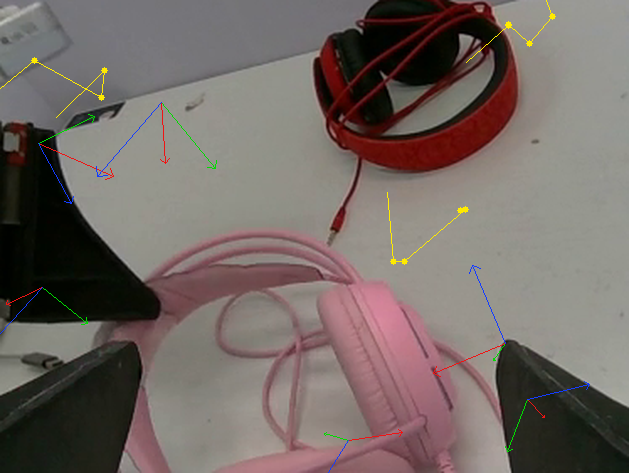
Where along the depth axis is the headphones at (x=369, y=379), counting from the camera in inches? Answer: 13.0
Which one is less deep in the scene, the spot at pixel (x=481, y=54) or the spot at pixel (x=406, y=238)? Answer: spot at pixel (x=406, y=238)
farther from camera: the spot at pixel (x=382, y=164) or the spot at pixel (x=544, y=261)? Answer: spot at pixel (x=382, y=164)
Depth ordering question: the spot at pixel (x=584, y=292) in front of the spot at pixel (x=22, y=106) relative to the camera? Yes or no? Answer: yes
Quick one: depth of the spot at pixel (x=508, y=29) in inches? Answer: 25.0
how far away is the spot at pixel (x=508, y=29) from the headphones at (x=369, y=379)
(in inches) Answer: 17.1
